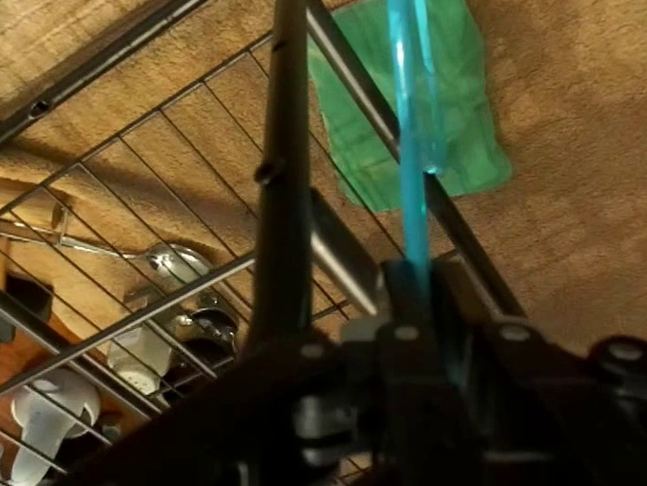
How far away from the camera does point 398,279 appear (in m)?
0.157

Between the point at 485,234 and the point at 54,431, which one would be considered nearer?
the point at 485,234

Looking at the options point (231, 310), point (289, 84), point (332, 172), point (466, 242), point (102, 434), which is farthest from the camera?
point (102, 434)

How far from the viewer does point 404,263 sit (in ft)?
0.538

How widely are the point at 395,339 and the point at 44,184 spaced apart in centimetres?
44.8

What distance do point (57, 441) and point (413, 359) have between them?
63.5cm

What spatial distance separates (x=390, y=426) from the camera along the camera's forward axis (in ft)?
0.311

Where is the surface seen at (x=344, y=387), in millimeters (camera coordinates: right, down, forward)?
(4, 26, 121)

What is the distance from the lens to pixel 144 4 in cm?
45.7

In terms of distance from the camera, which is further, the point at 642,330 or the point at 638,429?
the point at 642,330

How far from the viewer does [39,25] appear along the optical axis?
1.519 feet

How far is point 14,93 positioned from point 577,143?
0.441m

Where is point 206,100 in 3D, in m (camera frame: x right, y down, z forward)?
(-0.089, -0.108, 0.501)

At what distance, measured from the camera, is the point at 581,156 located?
1.801 ft

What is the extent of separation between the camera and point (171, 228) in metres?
0.575

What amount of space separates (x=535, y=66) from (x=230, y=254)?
29.6 cm

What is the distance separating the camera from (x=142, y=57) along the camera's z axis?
0.475m
